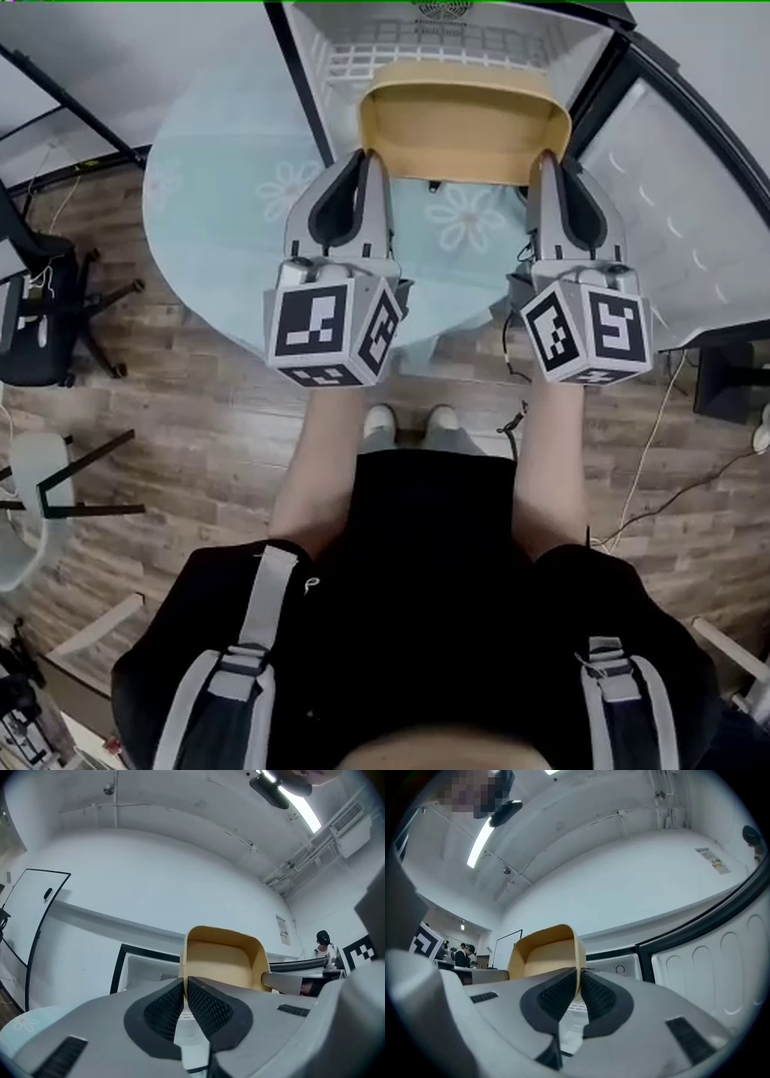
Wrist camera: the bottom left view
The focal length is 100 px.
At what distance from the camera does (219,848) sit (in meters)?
1.553

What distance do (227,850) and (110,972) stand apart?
2314 millimetres

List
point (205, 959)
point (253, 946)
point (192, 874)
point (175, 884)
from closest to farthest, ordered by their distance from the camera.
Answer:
point (205, 959)
point (253, 946)
point (175, 884)
point (192, 874)

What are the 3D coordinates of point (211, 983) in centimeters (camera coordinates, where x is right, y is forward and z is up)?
(1.9, 9.0, -5.7)

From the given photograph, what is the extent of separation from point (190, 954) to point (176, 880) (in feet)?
3.525

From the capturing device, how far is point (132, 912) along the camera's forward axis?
0.790 m

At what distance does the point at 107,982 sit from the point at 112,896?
0.747 meters

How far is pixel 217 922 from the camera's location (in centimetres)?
105.1

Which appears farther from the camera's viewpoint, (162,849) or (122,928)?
(162,849)

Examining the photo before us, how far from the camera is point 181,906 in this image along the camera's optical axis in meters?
0.974

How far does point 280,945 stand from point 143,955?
1.929 meters

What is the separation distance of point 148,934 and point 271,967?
0.900 metres

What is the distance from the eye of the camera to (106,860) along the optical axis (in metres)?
0.868

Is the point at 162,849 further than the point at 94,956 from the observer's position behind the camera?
Yes

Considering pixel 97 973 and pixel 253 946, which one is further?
pixel 97 973

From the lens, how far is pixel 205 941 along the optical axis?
17.2cm

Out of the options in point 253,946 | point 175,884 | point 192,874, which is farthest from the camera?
point 192,874

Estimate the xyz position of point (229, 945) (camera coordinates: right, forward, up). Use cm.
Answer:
(7.1, 18.8, -4.1)

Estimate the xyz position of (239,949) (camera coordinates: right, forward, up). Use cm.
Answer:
(9.3, 19.1, -4.9)

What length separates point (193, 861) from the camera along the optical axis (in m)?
1.325

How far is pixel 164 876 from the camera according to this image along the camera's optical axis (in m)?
1.047

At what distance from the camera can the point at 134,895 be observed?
0.850 meters

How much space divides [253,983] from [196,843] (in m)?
2.024
